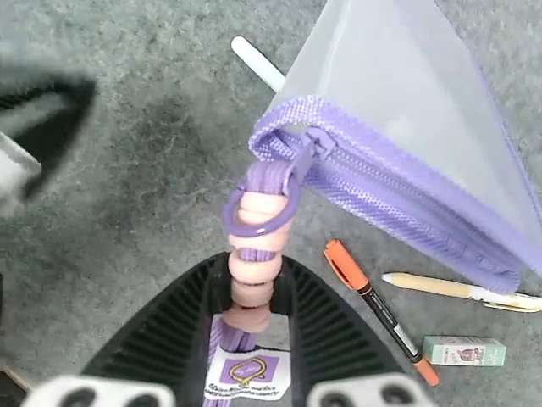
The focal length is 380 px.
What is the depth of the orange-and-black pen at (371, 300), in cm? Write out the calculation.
Actual size ≈ 13.9 cm
Edge pixels: (327, 243), (435, 384)
Size in the image = √((435 − 327)² + (384 − 243)²) = 178 px
Depth = focal length × actual size / size in the image = 380 × 13.9 / 178 = 29.7 cm
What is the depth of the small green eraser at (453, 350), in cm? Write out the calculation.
Actual size ≈ 6.1 cm
Edge pixels: (422, 350), (505, 352)
Size in the image = √((505 − 422)² + (352 − 350)²) = 83 px
Depth = focal length × actual size / size in the image = 380 × 6.1 / 83 = 27.9 cm
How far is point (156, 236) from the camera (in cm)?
27.3
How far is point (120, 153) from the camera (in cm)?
26.7
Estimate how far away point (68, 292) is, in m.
0.270
